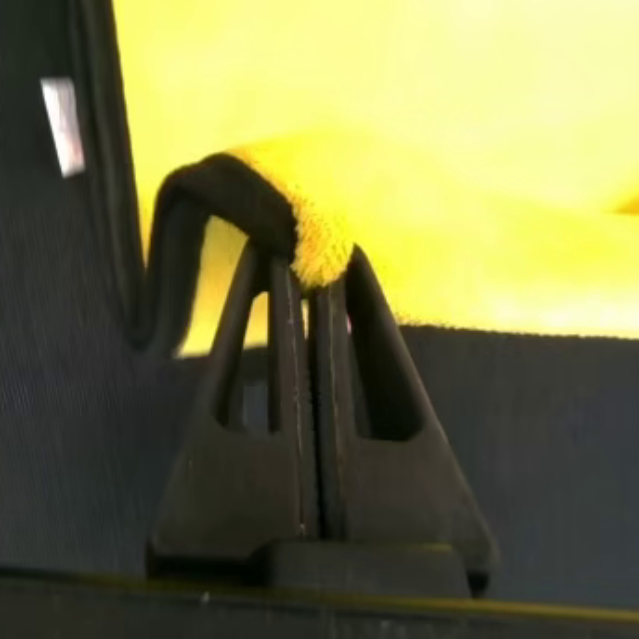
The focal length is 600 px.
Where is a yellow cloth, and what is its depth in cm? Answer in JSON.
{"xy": [509, 125], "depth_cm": 23.4}
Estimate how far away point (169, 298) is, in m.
0.184
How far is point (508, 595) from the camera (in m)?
0.256
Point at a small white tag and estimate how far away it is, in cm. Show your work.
Pixel: (54, 84)
Edge pixels: (55, 78), (74, 173)
Size in the image = √((74 - 55)² + (173 - 78)²) = 97 px
Physical size ≈ 2.8 cm
Distance from the camera = focal length · physical size / size in the image = 600 · 2.8 / 97 = 17.3 cm
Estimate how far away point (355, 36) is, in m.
0.210
